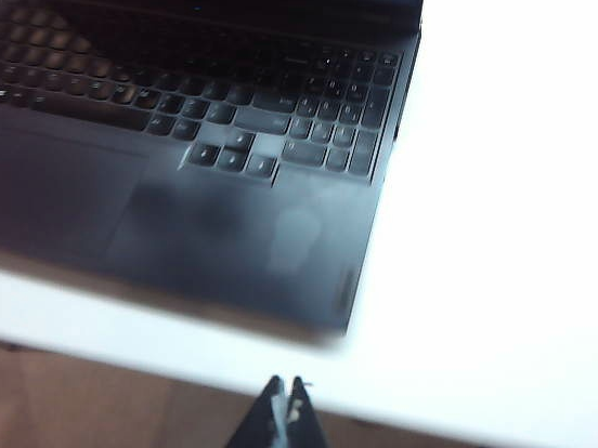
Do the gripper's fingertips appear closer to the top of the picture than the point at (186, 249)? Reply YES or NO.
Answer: NO
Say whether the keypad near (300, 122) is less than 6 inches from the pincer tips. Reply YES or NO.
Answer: NO
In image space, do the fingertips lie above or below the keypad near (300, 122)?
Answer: below
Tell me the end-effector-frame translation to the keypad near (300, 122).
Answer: left by 0.6 inches, down by 2.4 inches and forward by 10.0 inches
